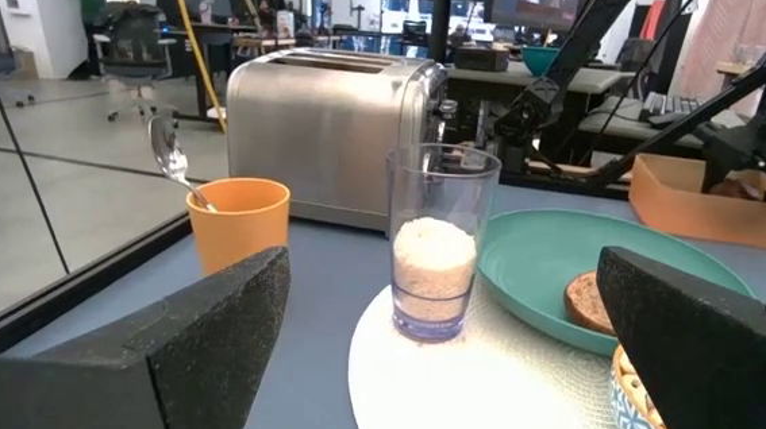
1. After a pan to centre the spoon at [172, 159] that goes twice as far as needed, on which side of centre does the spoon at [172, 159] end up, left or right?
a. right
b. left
a. right
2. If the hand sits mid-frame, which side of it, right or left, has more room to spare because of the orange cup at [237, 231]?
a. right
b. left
a. right
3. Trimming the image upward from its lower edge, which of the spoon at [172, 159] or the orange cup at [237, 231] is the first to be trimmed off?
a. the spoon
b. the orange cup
b. the orange cup
